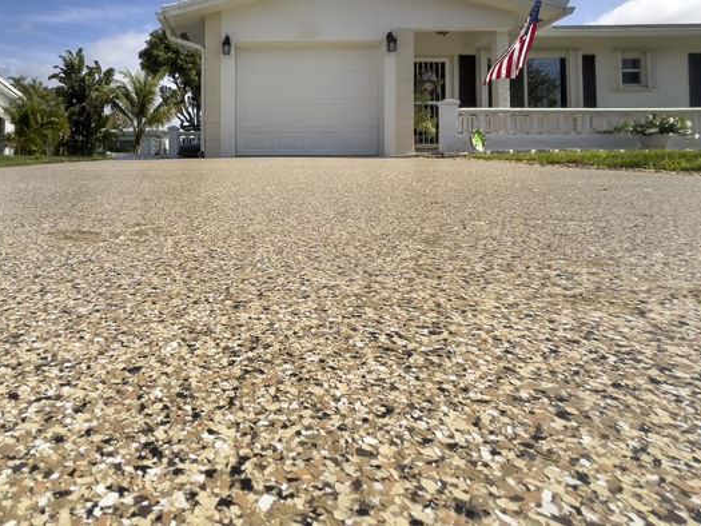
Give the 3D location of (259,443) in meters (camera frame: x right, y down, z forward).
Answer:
(-0.11, 0.22, 0.64)

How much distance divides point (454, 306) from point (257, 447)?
662 mm

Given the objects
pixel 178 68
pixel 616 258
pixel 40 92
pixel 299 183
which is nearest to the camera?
pixel 616 258

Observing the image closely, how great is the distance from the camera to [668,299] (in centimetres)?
127

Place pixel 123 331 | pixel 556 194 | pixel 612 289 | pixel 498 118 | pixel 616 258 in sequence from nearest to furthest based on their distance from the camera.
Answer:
pixel 123 331, pixel 612 289, pixel 616 258, pixel 556 194, pixel 498 118

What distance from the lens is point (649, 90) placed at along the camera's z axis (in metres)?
13.3

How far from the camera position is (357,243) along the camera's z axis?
193 centimetres

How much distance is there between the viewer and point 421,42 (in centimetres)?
1213

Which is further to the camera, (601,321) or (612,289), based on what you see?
(612,289)

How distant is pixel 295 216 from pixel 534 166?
15.7 ft

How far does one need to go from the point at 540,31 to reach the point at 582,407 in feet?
40.3

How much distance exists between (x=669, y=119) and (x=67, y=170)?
948 centimetres

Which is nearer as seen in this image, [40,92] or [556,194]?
[556,194]

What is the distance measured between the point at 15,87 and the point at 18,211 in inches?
891

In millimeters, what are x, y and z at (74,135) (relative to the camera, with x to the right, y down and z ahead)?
(-10262, -4736, 19524)

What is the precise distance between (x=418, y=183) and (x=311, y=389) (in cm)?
372

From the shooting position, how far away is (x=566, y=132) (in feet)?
32.5

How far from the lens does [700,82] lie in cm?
1350

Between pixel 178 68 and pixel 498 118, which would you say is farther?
pixel 178 68

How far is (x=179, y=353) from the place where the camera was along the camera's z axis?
0.90 meters

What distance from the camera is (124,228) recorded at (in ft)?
7.26

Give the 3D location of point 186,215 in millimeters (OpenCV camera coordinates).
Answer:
(-805, -232, 2614)

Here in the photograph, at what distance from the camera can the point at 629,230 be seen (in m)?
2.26
